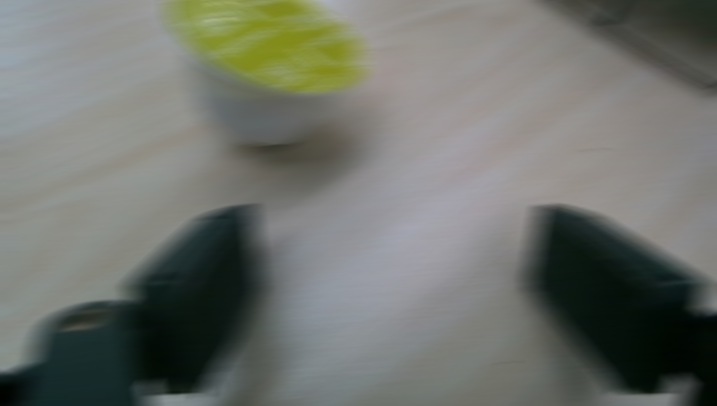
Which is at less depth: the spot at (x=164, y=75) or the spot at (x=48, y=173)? The spot at (x=48, y=173), by the look of it.
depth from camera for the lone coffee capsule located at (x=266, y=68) I'd estimate 3.6 inches.
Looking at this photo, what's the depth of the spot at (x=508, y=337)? Roughly 3.8 inches.
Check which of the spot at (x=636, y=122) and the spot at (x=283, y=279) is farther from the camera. The spot at (x=636, y=122) is more distant.
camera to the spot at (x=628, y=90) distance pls Maybe 5.5 inches.
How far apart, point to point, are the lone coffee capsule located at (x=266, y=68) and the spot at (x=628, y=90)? Approximately 5.4 inches.
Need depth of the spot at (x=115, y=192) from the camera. Estimated at 4.7 inches.
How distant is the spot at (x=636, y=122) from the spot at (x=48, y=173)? I get 8.1 inches.
